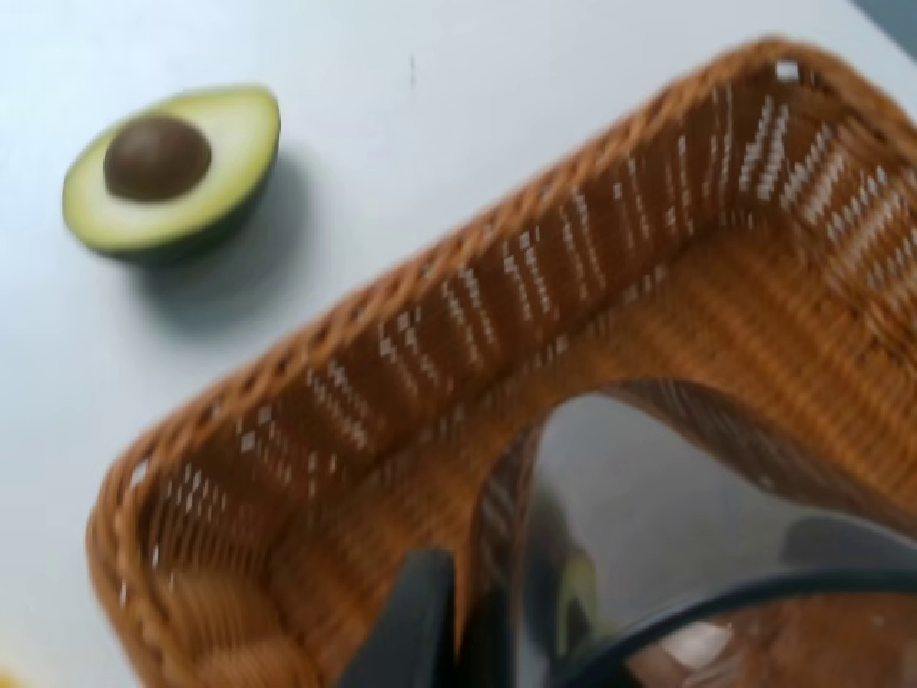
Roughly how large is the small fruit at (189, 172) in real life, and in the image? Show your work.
True size ≈ 8.2 cm
Endpoints: (72, 231), (278, 128)
Size in pixels = sqrt((278 - 72)^2 + (231 - 128)^2) = 230 px
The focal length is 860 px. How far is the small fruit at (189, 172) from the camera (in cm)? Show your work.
Distance = focal length * true size / size in pixels = 860 * 8.2 / 230 = 30.7 cm
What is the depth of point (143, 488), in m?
0.241
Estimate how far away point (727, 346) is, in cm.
32.3
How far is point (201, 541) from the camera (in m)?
0.262
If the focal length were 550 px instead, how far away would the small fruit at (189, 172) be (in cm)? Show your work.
Distance = focal length * true size / size in pixels = 550 * 8.2 / 230 = 19.6 cm
